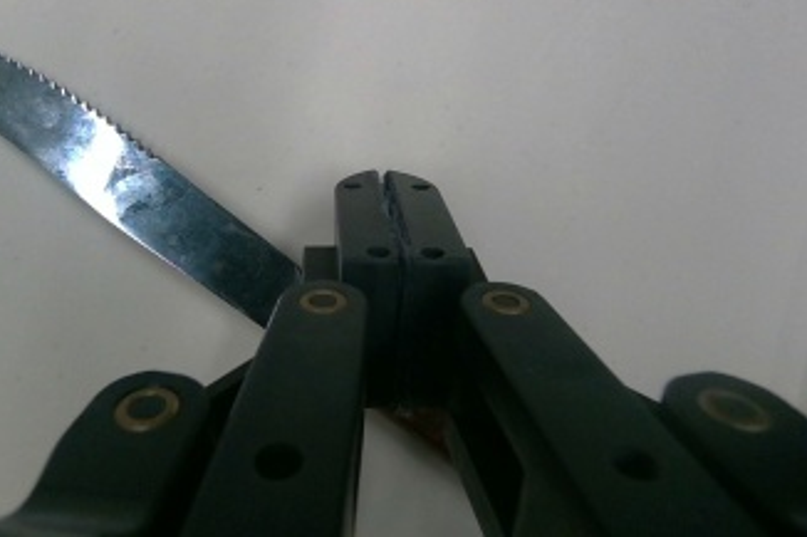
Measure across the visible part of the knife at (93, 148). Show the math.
Actual size: about 1.5 cm
Opposite edges: (67, 185), (113, 123)
Size in the image = sqrt((113 - 67)^2 + (185 - 123)^2) = 77 px
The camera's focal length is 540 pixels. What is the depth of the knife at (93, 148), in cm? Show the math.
Depth = focal length * actual size / size in the image = 540 * 1.5 / 77 = 10.5 cm
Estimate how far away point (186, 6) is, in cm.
10.9
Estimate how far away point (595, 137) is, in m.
0.116
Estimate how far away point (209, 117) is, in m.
0.108
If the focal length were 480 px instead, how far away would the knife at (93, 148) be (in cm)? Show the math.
Depth = focal length * actual size / size in the image = 480 * 1.5 / 77 = 9.4 cm
